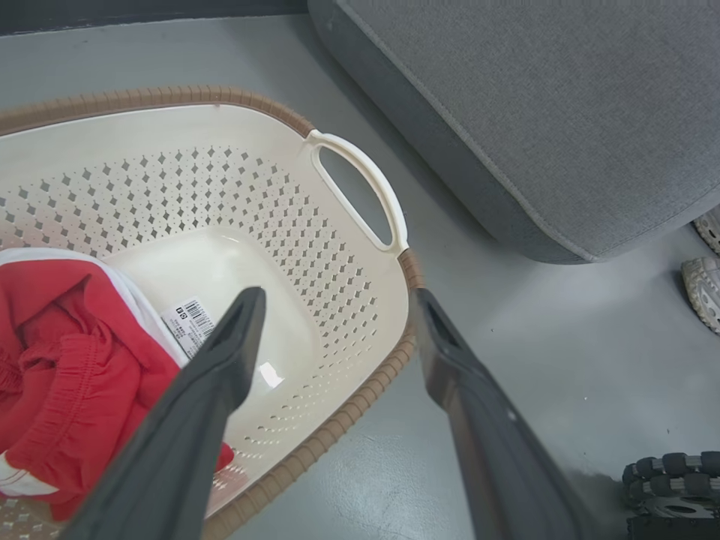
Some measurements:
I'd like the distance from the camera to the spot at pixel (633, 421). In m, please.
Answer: 0.496 m
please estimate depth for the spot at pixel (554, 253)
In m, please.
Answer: 0.429 m
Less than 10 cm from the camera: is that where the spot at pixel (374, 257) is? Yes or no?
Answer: no
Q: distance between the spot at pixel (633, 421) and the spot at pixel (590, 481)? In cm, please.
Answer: 13.3 cm
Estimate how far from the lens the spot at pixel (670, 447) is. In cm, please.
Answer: 50.3 cm
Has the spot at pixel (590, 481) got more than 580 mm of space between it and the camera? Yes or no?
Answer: no
